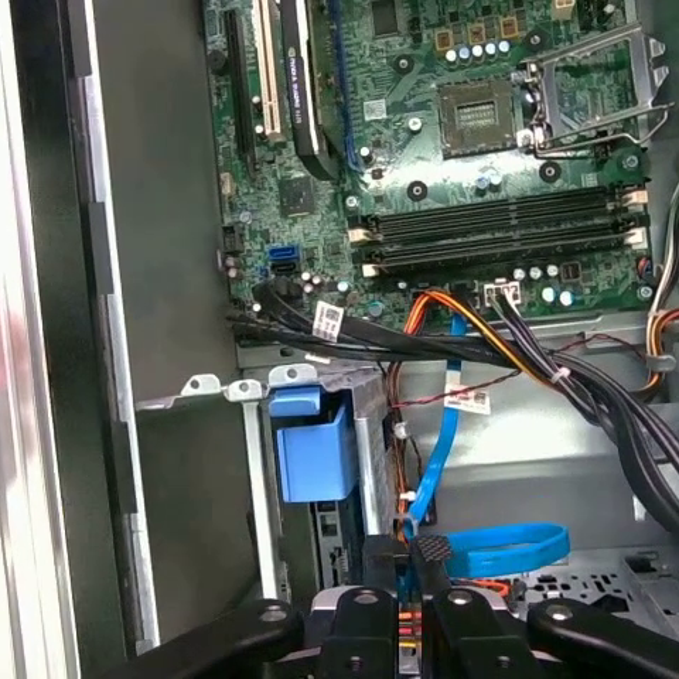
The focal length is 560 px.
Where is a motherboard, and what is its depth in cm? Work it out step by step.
Pixel: (413, 144)
Opposite edges: (218, 163), (647, 163)
Apparent size = 647 - 218 = 429 px
Physical size ~ 24.7 cm
Depth = focal length * physical size / apparent size = 560 * 24.7 / 429 = 32.2 cm
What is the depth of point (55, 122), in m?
0.19
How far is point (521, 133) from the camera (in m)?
0.32
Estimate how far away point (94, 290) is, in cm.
19.1
